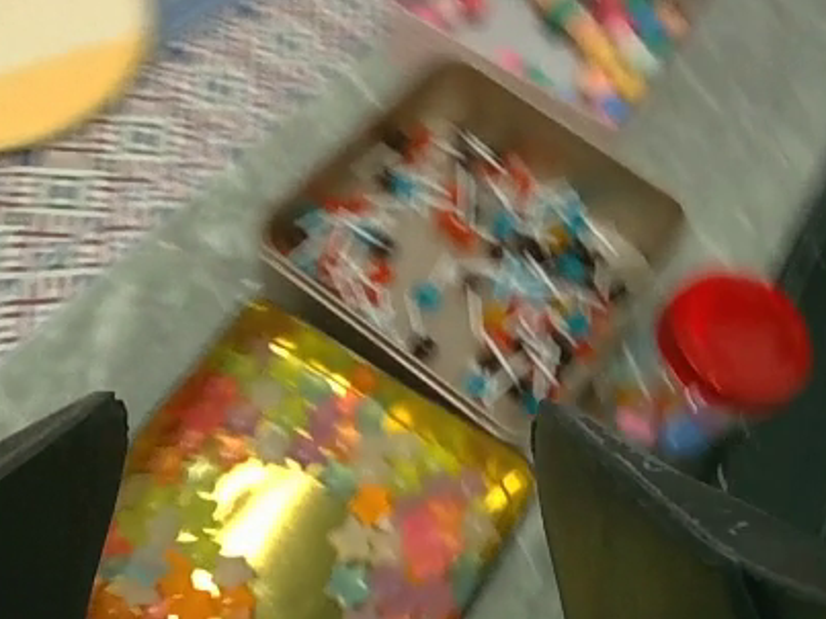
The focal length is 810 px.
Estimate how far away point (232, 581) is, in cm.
38.0
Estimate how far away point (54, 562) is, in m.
0.115
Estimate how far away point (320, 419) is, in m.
0.421
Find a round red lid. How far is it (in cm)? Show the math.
Pixel: (734, 337)
Opposite edges: (674, 294), (800, 386)
Size in pixels = √((800 − 674)² + (386 − 294)²) = 156 px
True size ≈ 6.4 cm
Depth = focal length × true size / size in pixels = 810 × 6.4 / 156 = 33.2 cm
